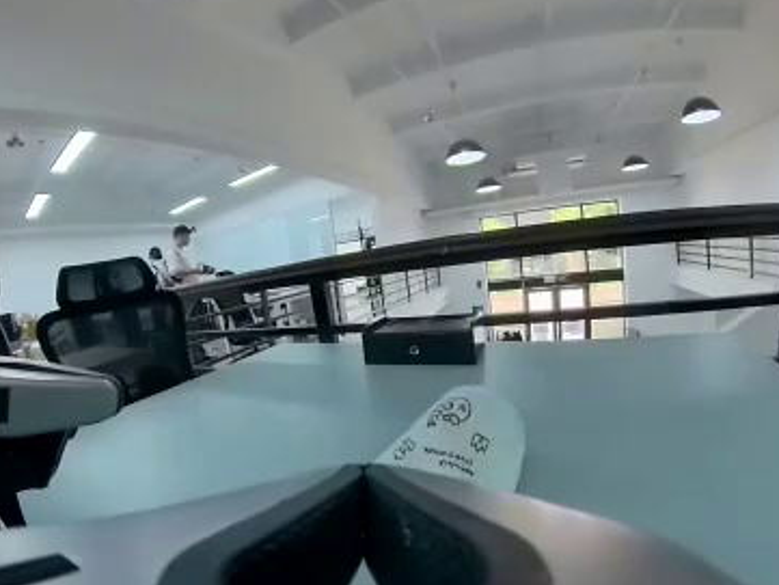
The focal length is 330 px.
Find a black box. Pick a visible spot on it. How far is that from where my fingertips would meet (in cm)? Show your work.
Where the fingertips would meet: at (342, 456), depth ≈ 10.7 cm
Black box: at (432, 339), depth ≈ 65.5 cm
Forward = object depth - fingertip depth = 65.5 - 10.7 = 54.8 cm
Right of the fingertips ≈ 15.0 cm
Down from the fingertips ≈ 2.1 cm
Total distance = sqrt(forward^2 + right^2 + down^2) = sqrt(54.8^2 + 15.0^2 + 2.1^2) = 56.9 cm
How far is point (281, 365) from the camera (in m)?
0.83
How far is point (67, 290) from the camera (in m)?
0.89
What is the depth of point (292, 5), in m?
2.78
